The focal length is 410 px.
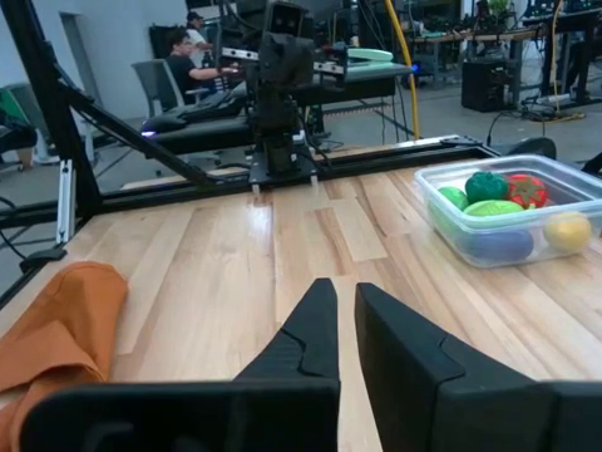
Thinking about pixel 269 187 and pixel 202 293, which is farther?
pixel 269 187

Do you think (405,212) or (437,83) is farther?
(437,83)

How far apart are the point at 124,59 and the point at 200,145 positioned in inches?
186.46

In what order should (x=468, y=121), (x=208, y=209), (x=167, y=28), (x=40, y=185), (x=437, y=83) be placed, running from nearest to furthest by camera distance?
(x=208, y=209), (x=40, y=185), (x=468, y=121), (x=167, y=28), (x=437, y=83)

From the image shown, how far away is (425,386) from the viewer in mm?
60

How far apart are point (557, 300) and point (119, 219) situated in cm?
66.5

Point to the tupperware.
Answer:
[595,190]

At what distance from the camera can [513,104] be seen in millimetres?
4228

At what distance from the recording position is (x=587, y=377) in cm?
29.3

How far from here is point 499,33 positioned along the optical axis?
13.107ft

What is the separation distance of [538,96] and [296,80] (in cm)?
444.7

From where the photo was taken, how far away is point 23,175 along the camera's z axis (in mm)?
4341

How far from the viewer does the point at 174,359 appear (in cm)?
36.8

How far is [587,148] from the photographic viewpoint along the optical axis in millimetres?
2985

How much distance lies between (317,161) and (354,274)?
0.385m

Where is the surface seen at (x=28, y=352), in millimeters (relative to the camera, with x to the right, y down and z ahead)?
(-255, 118, 375)

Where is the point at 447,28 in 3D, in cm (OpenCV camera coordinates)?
(164.8, -222.8, 459.1)

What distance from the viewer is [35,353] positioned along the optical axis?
0.367 meters
